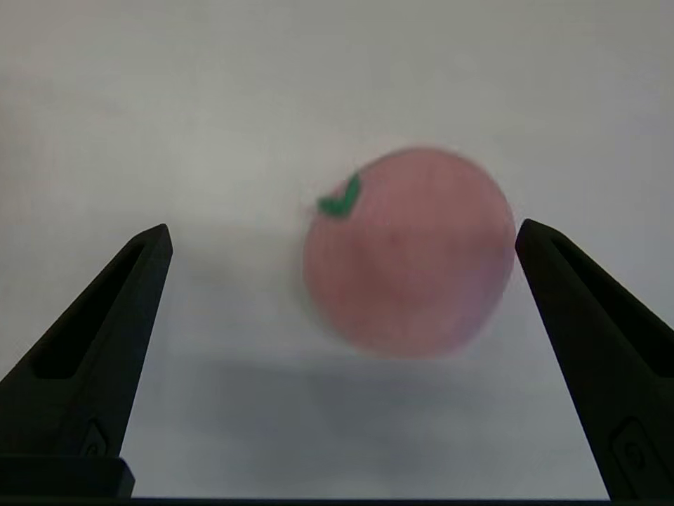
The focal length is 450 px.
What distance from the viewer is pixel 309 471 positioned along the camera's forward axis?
6.74 inches

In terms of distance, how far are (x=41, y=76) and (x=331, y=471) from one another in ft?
0.589

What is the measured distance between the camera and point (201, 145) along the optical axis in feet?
0.534

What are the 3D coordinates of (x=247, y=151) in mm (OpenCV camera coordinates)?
(-33, -38, 166)

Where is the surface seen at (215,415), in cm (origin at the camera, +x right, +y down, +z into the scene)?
(-4.6, 6.1, 16.5)

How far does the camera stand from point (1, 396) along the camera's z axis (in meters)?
0.068

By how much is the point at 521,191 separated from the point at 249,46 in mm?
122

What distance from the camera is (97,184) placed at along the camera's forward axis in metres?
0.156

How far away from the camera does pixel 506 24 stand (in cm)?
19.4

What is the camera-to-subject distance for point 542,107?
0.195 m

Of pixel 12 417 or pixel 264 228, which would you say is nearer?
pixel 12 417

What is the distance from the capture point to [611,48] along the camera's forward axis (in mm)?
206

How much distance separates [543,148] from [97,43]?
178mm

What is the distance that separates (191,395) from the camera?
0.163 metres

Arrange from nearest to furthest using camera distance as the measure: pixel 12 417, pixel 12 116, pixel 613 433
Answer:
pixel 12 417
pixel 613 433
pixel 12 116

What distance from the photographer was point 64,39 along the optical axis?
153 millimetres

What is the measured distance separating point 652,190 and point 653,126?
1.11 inches

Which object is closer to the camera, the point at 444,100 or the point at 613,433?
the point at 613,433

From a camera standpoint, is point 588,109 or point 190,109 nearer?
point 190,109

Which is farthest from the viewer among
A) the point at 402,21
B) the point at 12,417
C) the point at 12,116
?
the point at 402,21

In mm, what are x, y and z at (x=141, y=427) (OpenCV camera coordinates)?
(-71, 64, 159)

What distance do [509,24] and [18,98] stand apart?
0.192 meters

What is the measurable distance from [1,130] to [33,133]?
0.011 metres
